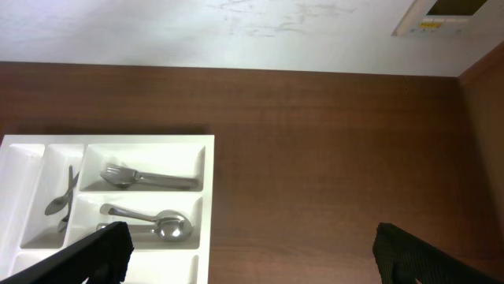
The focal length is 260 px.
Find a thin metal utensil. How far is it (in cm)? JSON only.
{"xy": [123, 177], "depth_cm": 53.2}
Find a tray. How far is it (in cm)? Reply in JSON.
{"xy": [37, 156], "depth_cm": 55.4}
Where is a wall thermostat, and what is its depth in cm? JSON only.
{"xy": [435, 16], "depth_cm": 46.4}
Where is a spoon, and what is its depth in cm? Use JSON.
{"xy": [172, 228], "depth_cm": 49.7}
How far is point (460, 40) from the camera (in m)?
0.528
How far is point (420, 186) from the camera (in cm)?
54.3
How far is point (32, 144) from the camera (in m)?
0.519
